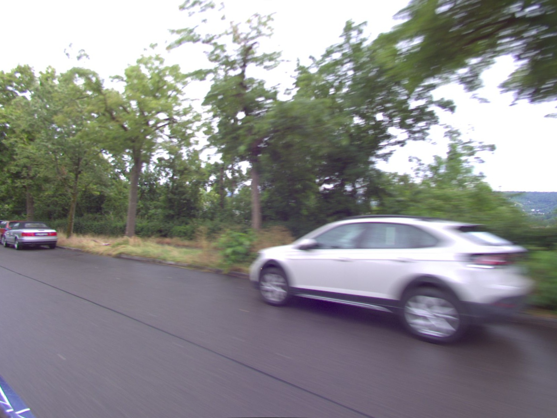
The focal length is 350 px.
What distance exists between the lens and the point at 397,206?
1234 centimetres

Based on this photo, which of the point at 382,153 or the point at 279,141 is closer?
the point at 279,141

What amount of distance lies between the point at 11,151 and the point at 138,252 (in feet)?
59.6

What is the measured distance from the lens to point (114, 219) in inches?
1089

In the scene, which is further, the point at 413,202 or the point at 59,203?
the point at 59,203

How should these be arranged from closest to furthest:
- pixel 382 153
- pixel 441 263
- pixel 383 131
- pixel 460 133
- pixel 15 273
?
pixel 441 263 < pixel 15 273 < pixel 383 131 < pixel 382 153 < pixel 460 133

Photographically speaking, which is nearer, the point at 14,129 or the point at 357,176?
the point at 357,176

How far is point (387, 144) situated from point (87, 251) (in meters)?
13.5

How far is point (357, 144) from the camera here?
13128 mm

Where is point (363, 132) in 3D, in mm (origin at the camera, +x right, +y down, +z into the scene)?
(3165, -2756, 13016)

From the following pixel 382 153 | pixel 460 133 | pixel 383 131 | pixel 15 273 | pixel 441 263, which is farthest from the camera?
pixel 460 133

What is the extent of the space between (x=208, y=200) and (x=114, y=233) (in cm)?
685

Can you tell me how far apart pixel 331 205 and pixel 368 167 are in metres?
2.42

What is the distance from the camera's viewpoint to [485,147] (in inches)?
695

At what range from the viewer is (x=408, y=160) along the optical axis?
760 inches

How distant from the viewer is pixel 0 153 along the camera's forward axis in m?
25.1

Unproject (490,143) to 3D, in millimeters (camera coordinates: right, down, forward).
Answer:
(10976, -3285, 18263)

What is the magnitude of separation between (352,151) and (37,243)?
15.4 m

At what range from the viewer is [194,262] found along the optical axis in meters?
10.6

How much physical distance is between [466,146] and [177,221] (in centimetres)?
1620

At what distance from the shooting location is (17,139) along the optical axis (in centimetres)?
2182

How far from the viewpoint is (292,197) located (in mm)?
14478

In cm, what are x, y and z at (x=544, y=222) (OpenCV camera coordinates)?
(632, 31, 842)
